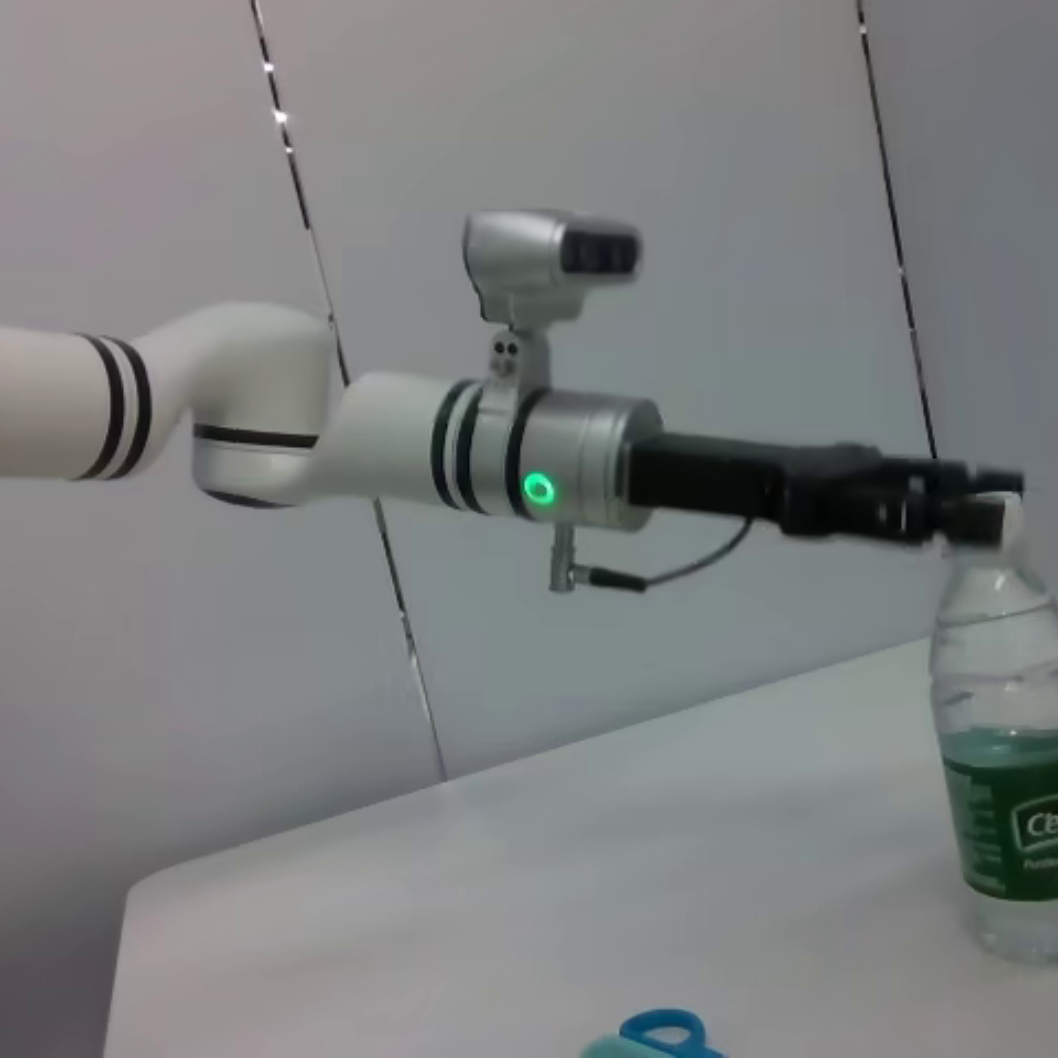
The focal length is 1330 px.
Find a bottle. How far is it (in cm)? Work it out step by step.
Location: (1015, 699)
Edges: (990, 551), (1052, 961)
Span in the image = √((1052 - 990)² + (961 - 551)²) = 415 px
True span ≈ 15.6 cm
Distance from the camera = focal length · true span / span in the image = 1330 · 15.6 / 415 = 50.0 cm
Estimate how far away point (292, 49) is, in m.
0.839
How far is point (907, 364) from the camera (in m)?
0.988
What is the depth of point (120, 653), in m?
0.853
